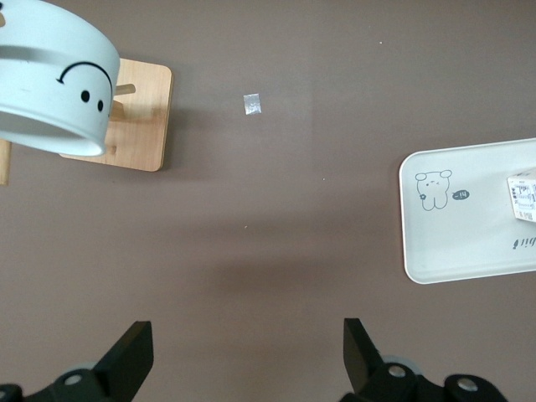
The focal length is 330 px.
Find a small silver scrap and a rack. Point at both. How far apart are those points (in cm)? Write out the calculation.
Small silver scrap: at (252, 104), depth ≈ 49.7 cm
Rack: at (138, 117), depth ≈ 48.9 cm
Gap in the image plane ≈ 17.4 cm
Depth gap = 49.7 - 48.9 = 0.8 cm
Distance = sqrt(gap in the image plane^2 + depth gap^2) = sqrt(17.4^2 + 0.8^2) = 17.4 cm
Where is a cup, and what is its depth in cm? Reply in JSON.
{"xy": [50, 84], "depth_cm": 20.6}
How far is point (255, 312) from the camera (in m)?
0.54
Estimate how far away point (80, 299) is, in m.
0.53
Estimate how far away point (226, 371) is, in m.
0.55
